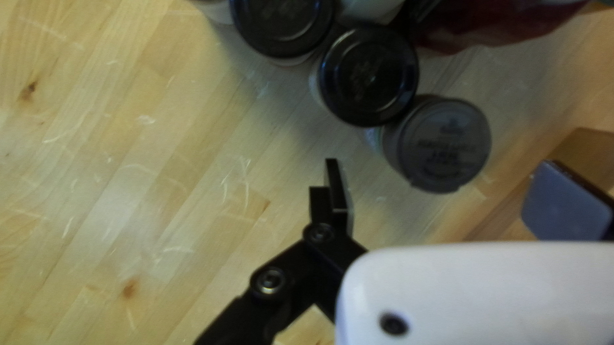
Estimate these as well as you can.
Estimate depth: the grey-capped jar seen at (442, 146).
around 149 millimeters
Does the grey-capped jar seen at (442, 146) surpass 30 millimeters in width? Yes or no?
yes
